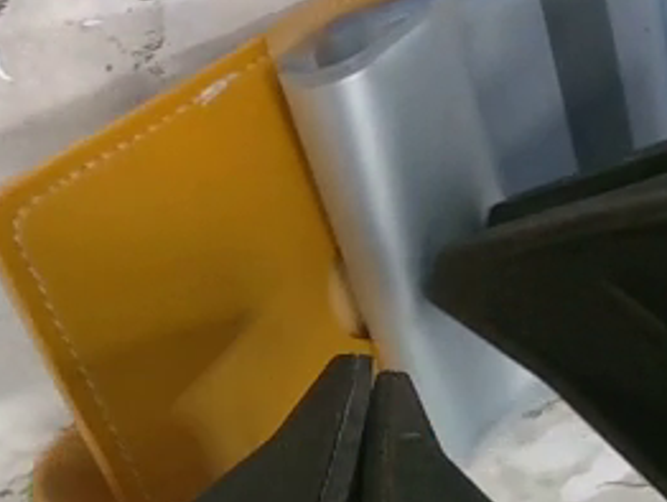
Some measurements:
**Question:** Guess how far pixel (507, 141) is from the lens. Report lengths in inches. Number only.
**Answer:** 7.5

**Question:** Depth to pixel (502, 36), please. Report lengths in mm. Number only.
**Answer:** 185

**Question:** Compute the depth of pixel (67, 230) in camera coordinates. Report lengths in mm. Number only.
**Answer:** 146

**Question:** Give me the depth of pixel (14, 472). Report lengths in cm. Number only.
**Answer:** 20.3

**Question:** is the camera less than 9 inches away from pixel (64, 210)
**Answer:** Yes

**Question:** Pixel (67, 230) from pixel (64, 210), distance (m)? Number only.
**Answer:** 0.003

